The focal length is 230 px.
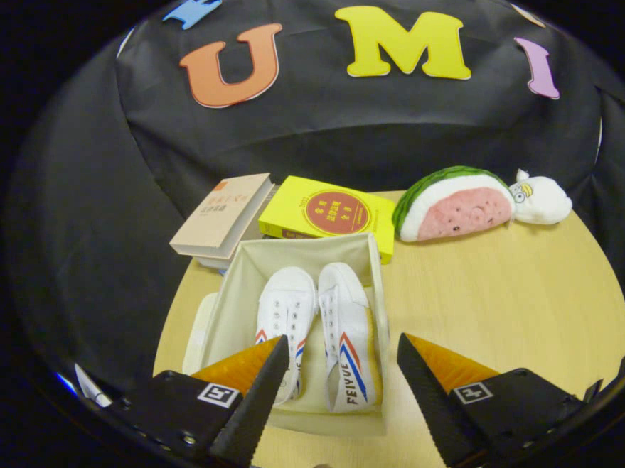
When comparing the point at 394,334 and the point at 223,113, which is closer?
the point at 394,334

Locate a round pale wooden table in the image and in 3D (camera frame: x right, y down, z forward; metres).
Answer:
(504, 300), at (0.337, 0.136, 0.284)

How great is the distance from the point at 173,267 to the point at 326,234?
2.255 feet

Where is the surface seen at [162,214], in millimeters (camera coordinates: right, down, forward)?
(-574, -87, 726)

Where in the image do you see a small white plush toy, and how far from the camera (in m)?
(540, 200), 0.323 m

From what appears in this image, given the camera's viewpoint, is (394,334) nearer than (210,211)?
Yes

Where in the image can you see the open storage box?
[228, 300]

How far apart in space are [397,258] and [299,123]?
1.541 ft

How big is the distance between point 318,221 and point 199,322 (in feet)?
1.115

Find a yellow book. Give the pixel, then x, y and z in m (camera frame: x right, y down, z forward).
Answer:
(328, 214), at (0.030, -0.043, 0.449)

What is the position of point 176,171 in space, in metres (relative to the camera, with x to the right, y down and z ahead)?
(-0.484, -0.249, 0.668)

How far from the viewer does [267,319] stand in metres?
0.263

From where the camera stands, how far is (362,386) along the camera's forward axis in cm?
15.6

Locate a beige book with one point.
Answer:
(221,216)

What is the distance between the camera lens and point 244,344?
0.267 meters

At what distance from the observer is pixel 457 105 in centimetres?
43.6

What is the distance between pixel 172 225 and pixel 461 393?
941mm

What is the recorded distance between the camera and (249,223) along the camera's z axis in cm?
45.7

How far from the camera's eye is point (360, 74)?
1.427 ft

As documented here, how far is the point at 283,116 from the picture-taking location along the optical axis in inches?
21.39

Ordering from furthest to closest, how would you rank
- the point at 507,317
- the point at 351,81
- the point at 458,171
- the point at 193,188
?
the point at 193,188 > the point at 351,81 > the point at 458,171 > the point at 507,317

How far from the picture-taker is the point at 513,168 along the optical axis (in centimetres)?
52.2

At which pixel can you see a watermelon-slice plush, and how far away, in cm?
[455, 206], 37.2 cm
